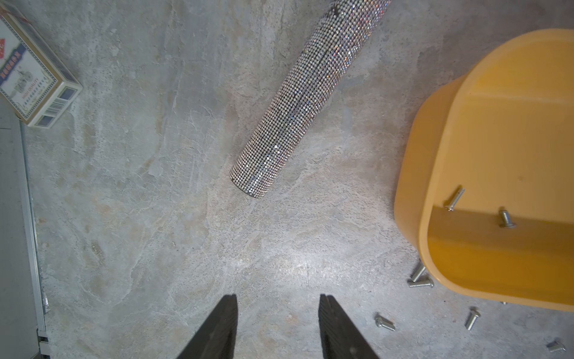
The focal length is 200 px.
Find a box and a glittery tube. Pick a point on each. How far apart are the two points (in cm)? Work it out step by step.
Box: pixel (40, 87), depth ~ 18.3 cm
Glittery tube: pixel (343, 29), depth ~ 14.2 cm
Difference across the image ~ 26.4 cm
Depth difference = 18.3 - 14.2 = 4.1 cm
Straight-line distance = sqrt(difference across the image**2 + depth difference**2) = sqrt(26.4**2 + 4.1**2) = 26.7 cm
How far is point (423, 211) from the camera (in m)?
0.139
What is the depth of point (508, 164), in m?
0.186
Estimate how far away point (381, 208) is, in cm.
20.5
